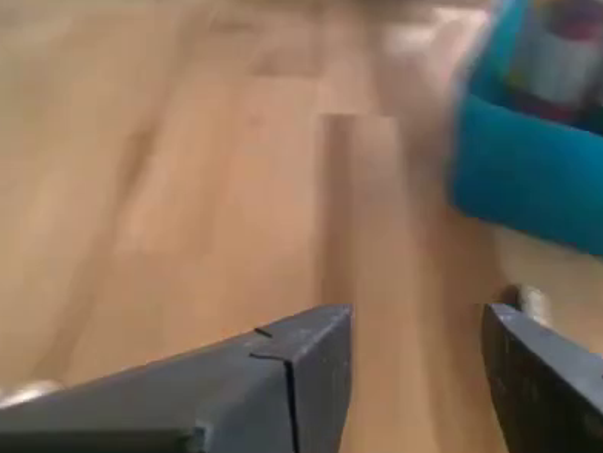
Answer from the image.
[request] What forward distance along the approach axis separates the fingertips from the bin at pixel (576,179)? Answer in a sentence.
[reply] The gripper's remaining advance to be level with the bin at pixel (576,179) is 12.1 centimetres.
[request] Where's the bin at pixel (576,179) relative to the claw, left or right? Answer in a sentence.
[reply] From the hand's current position, the bin at pixel (576,179) is to the right.
